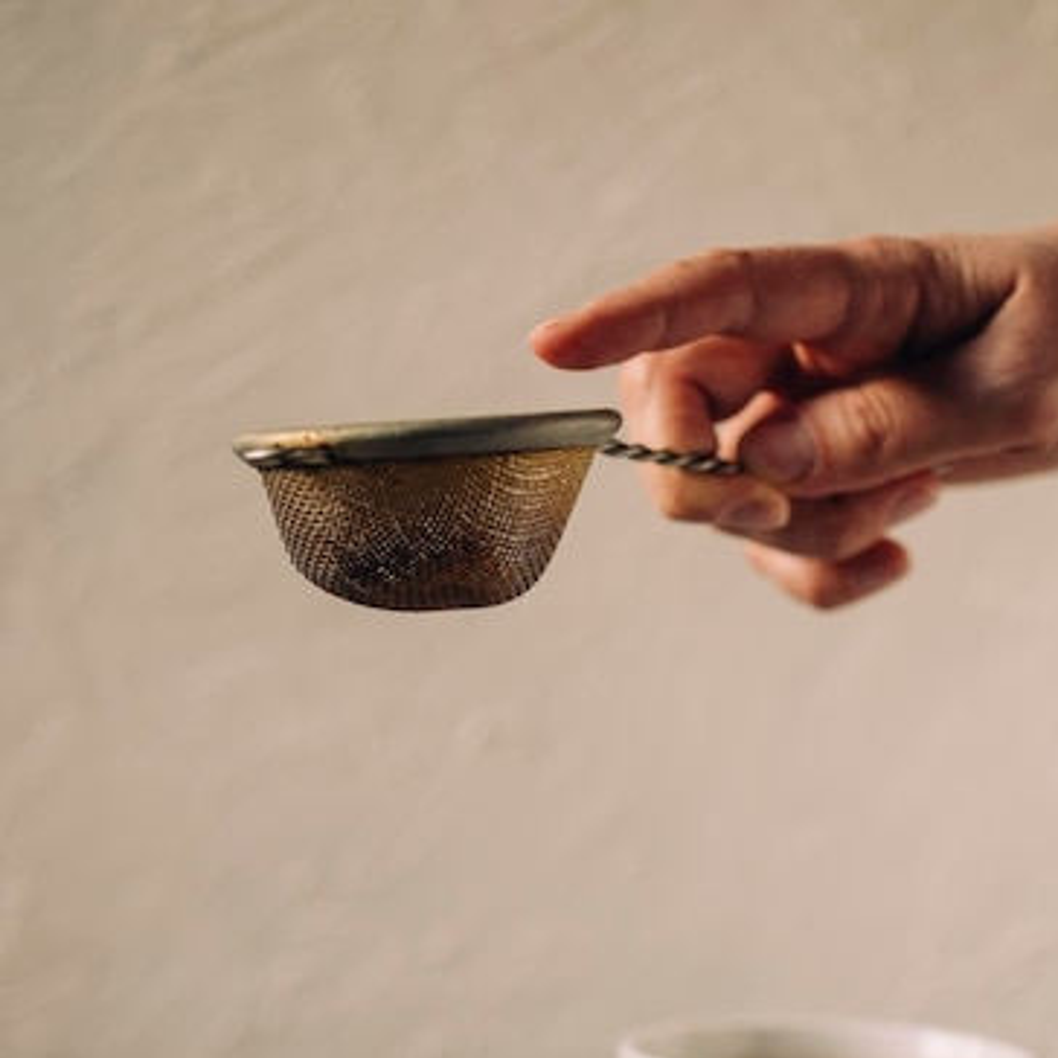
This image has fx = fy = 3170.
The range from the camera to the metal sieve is seventy-one centimetres.
